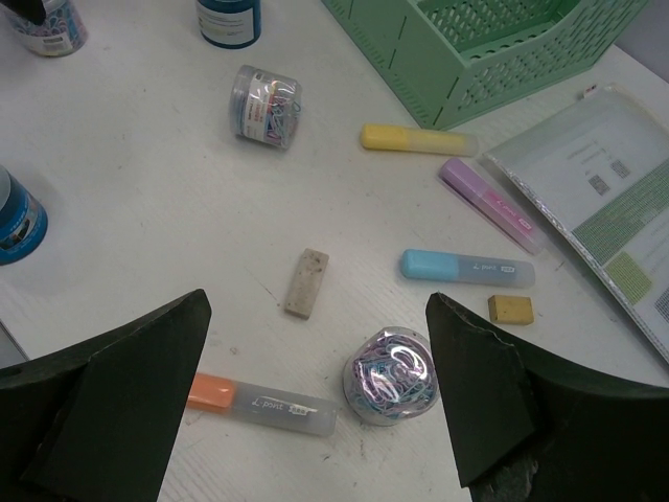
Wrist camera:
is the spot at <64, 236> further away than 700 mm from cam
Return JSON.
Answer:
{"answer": false}
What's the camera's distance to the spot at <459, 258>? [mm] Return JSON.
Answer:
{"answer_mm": 343}
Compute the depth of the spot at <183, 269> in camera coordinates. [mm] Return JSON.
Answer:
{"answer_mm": 324}
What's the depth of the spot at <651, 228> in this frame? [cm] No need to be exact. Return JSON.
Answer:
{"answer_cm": 39}
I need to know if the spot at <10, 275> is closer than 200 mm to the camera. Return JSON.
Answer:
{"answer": false}
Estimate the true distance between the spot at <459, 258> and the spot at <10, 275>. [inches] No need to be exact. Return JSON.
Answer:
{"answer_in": 14}
